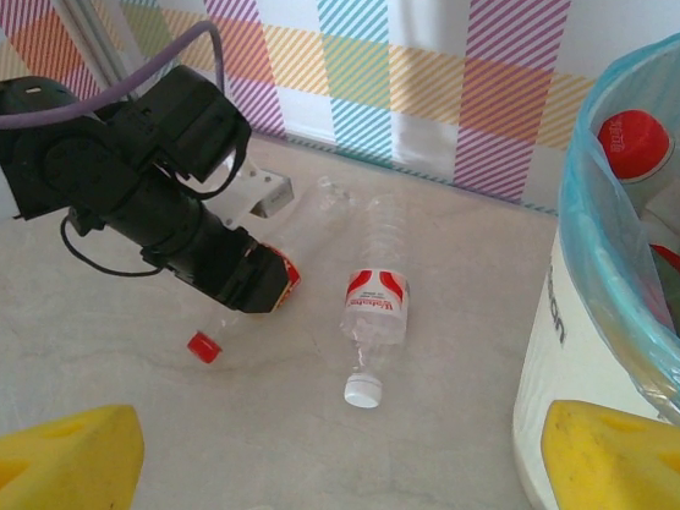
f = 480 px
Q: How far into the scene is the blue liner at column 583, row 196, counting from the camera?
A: 18.8cm
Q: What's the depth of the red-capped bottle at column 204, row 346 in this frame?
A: 45.9cm
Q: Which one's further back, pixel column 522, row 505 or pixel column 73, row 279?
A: Pixel column 73, row 279
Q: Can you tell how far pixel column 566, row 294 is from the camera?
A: 20.8cm
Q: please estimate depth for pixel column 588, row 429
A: 7.8cm
